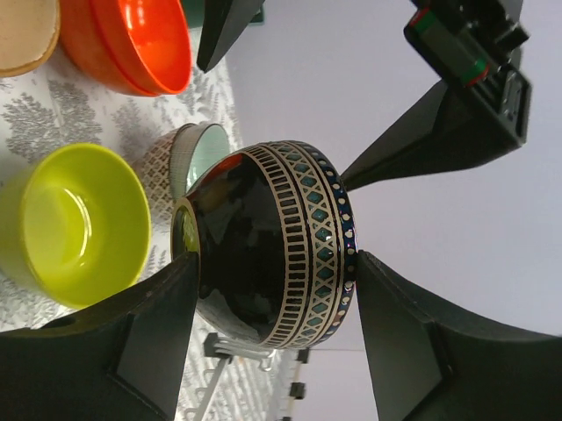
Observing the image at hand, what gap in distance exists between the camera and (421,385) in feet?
0.247

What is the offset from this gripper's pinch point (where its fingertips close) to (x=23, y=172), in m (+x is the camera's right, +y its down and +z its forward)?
(-0.152, -0.044, 0.053)

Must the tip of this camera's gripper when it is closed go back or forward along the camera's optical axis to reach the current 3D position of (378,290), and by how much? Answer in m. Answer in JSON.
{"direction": "back", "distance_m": 0.042}

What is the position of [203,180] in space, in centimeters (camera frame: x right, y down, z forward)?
(-3.6, -1.6, 15.8)

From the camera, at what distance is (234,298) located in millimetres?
137

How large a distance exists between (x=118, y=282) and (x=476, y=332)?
0.256 meters

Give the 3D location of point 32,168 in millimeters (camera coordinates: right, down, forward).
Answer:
(-143, -26, 196)

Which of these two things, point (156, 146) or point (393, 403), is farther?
point (156, 146)

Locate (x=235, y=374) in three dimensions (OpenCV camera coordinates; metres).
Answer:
(-0.074, 0.261, 0.561)

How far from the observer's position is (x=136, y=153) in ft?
1.177

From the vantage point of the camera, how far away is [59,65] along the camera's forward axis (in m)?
0.273

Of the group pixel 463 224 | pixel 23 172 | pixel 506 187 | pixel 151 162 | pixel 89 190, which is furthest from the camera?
pixel 463 224

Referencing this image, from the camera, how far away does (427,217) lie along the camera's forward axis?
68.1 cm

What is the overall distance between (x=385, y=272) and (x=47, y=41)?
0.217 meters

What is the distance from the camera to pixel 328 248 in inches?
5.33

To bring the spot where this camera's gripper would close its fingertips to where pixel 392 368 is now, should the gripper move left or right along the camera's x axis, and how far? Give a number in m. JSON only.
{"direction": "right", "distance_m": 0.032}

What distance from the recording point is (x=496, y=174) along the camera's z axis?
61.3 centimetres

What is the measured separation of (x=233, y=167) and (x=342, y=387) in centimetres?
77.7

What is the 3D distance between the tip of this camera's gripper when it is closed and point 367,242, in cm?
61.7

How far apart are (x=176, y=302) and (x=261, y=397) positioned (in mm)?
653

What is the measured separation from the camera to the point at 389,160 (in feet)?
0.502

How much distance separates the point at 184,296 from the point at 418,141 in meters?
0.109

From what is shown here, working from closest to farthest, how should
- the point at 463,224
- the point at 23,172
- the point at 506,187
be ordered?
the point at 23,172 < the point at 506,187 < the point at 463,224

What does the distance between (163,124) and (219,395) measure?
0.387 meters

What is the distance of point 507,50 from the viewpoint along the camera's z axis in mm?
116

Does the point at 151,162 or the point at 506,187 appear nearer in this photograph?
the point at 151,162
